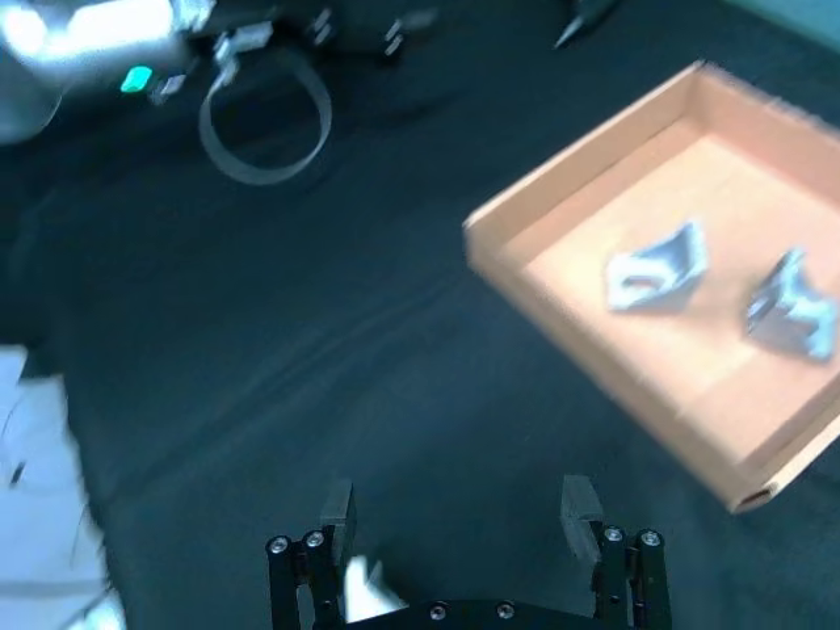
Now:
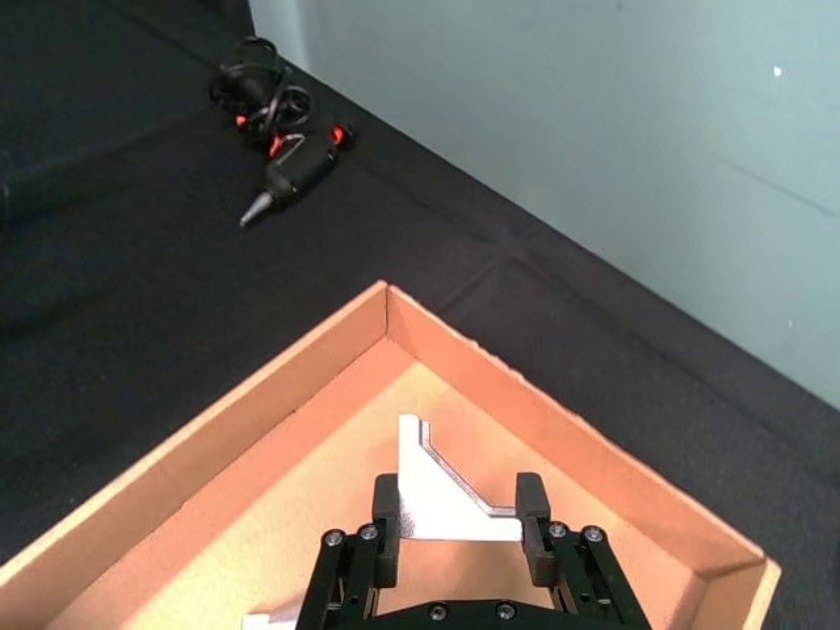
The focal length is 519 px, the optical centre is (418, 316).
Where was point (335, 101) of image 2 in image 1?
out of view
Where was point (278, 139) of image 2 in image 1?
out of view
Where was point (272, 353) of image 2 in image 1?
[590, 131]
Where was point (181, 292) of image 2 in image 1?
[515, 92]
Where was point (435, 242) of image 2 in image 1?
[713, 56]
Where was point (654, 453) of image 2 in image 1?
out of view
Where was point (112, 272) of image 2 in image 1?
[462, 80]
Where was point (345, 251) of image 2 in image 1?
[636, 65]
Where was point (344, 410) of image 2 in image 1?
[652, 164]
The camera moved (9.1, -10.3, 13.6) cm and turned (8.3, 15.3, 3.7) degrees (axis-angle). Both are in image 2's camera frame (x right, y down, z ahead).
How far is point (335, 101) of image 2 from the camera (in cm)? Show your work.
Match in image 1: out of view, so can't triangulate
Depth: about 43.2 cm
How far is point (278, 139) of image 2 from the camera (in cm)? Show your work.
Match in image 1: out of view, so can't triangulate
Depth: about 36.3 cm
